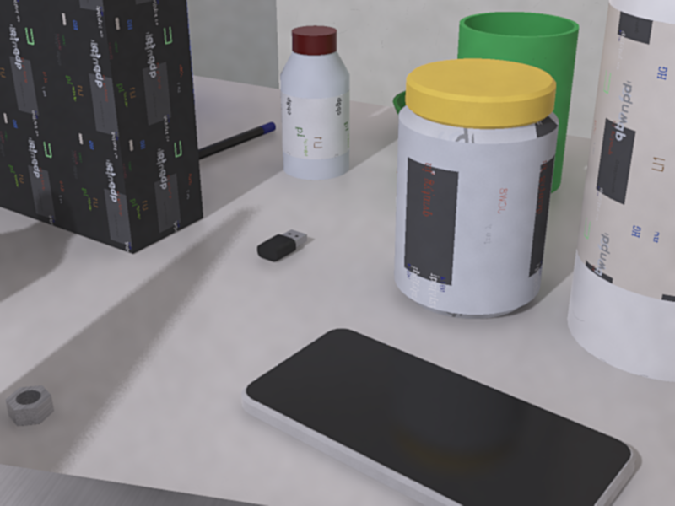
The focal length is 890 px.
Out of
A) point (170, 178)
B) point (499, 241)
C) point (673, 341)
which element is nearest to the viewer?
point (673, 341)

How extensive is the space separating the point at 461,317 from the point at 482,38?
192 millimetres

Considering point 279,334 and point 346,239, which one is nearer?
point 279,334

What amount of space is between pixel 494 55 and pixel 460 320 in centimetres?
18.6

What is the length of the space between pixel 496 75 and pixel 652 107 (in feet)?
0.296

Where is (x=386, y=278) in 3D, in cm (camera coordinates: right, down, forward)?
(2.6, 1.4, 48.1)

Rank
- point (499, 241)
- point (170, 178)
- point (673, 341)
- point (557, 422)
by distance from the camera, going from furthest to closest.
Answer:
point (170, 178) → point (499, 241) → point (673, 341) → point (557, 422)

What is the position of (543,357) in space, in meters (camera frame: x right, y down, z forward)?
(0.096, 0.048, 0.412)

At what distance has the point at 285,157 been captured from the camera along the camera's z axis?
61.4 cm

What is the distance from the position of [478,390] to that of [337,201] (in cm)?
22.9

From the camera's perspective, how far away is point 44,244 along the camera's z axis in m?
0.519

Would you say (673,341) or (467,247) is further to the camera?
(467,247)

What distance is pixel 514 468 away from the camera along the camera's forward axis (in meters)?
0.330

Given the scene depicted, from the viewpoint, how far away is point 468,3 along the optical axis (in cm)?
100.0

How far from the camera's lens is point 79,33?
46.2 centimetres

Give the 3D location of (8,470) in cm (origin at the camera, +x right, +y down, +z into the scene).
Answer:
(-12.1, 7.9, 32.5)

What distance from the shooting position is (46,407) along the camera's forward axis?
1.215 feet

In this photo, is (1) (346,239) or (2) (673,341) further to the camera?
(1) (346,239)

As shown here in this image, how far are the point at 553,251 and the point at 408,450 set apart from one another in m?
0.210

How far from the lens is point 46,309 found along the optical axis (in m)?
0.453

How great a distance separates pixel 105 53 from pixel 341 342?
194 millimetres

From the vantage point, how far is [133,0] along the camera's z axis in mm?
460

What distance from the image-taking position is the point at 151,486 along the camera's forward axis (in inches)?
13.16
